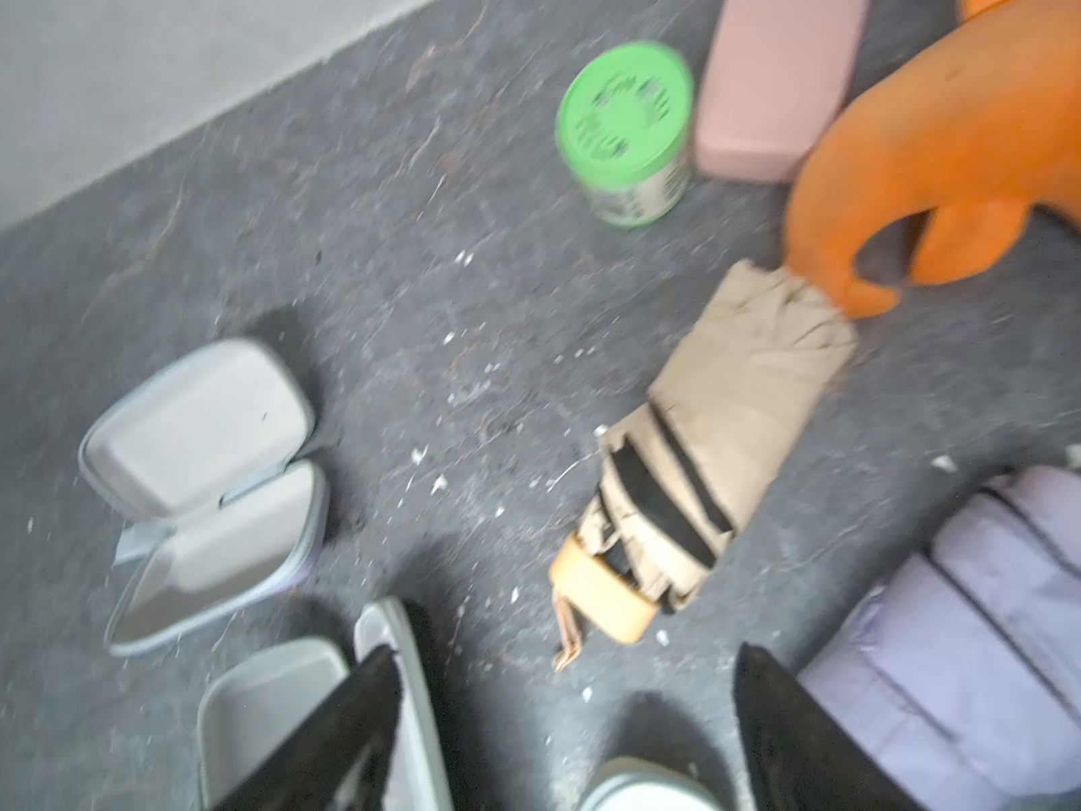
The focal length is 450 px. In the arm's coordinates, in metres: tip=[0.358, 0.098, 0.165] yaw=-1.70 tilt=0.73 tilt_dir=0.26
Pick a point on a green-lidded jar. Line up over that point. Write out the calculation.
Green-lidded jar: pixel (625, 133)
Spot straight below the gripper: (661, 583)
Gap right in the picture ≈ -0.009 m
Gap up in the picture ≈ 0.198 m
Picture right, in the arm's axes = (cos(yaw), sin(yaw)) = (cos(-1.70), sin(-1.70)) = (-0.129, -0.992)
Picture up, in the arm's axes = (-sin(yaw), cos(yaw)) = (0.992, -0.129)
Move = gap right * picture right + gap up * picture up = -0.009 * (-0.129, -0.992) + 0.198 * (0.992, -0.129) = (0.198, -0.017) m
New position = tip + move = (0.358, 0.098) + (0.198, -0.017) = (0.556, 0.081) m
Length of the move = sqrt(0.198^2 + (-0.017)^2) = 0.199 m
Lined up before the move (within 0.02 m)? 0.199 >= 0.02, so no
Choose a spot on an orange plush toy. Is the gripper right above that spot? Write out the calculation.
Orange plush toy: pixel (1003, 141)
Spot straight below the gripper: (661, 583)
Gap right in the picture ≈ 0.134 m
Gap up in the picture ≈ 0.156 m
Picture right, in the arm's axes = (cos(yaw), sin(yaw)) = (cos(-1.70), sin(-1.70)) = (-0.129, -0.992)
Picture up, in the arm's axes = (-sin(yaw), cos(yaw)) = (0.992, -0.129)
Move = gap right * picture right + gap up * picture up = 0.134 * (-0.129, -0.992) + 0.156 * (0.992, -0.129) = (0.137, -0.153) m
New position = tip + move = (0.358, 0.098) + (0.137, -0.153) = (0.495, -0.055) m
Length of the move = sqrt(0.137^2 + (-0.153)^2) = 0.205 m
Lined up (within 0.02 m)? 0.205 >= 0.02, so no
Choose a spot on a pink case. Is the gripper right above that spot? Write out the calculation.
Pink case: pixel (773, 84)
Spot straight below the gripper: (661, 583)
Gap right in the picture ≈ 0.061 m
Gap up in the picture ≈ 0.220 m
Picture right, in the arm's axes = (cos(yaw), sin(yaw)) = (cos(-1.70), sin(-1.70)) = (-0.129, -0.992)
Picture up, in the arm's axes = (-sin(yaw), cos(yaw)) = (0.992, -0.129)
Move = gap right * picture right + gap up * picture up = 0.061 * (-0.129, -0.992) + 0.220 * (0.992, -0.129) = (0.210, -0.089) m
New position = tip + move = (0.358, 0.098) + (0.210, -0.089) = (0.568, 0.009) m
Length of the move = sqrt(0.210^2 + (-0.089)^2) = 0.228 m
Lined up (within 0.02 m)? 0.228 >= 0.02, so no
